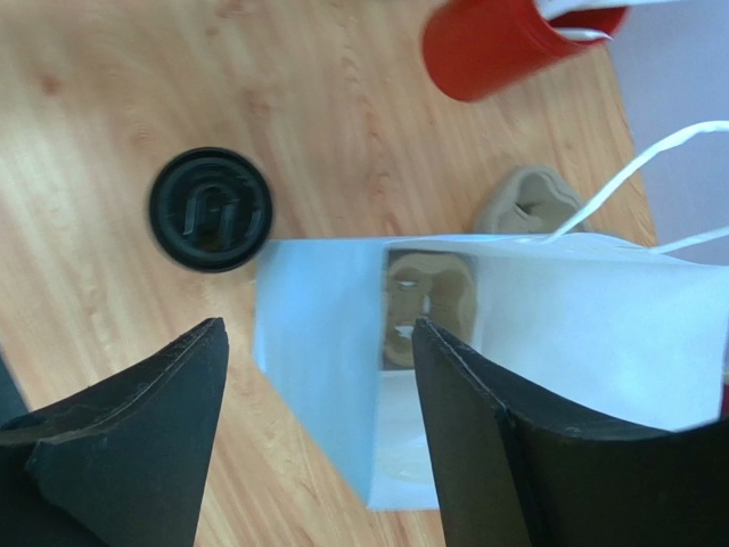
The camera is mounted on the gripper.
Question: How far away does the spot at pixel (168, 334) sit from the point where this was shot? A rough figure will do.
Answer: about 42 cm

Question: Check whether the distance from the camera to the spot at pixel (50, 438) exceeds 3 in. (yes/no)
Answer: no

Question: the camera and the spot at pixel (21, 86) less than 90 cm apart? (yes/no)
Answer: yes

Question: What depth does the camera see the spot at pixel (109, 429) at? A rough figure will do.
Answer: about 7 cm

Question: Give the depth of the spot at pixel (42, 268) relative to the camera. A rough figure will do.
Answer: about 38 cm

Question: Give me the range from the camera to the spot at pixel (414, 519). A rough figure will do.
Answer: about 53 cm

